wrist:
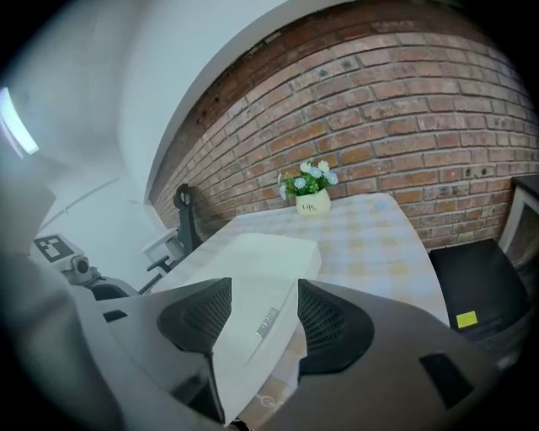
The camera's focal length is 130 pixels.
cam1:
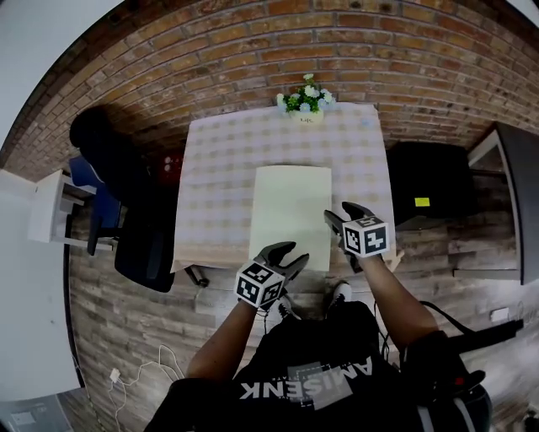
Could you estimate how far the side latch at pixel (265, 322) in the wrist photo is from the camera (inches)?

It's about 5.5 inches away.

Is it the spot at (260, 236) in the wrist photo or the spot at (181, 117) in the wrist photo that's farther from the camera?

I think the spot at (181, 117) in the wrist photo.

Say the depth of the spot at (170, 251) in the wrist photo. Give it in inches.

80.9 inches.

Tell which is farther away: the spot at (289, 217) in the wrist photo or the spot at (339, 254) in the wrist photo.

The spot at (289, 217) in the wrist photo, by depth.

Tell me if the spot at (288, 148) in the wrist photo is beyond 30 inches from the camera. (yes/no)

No.

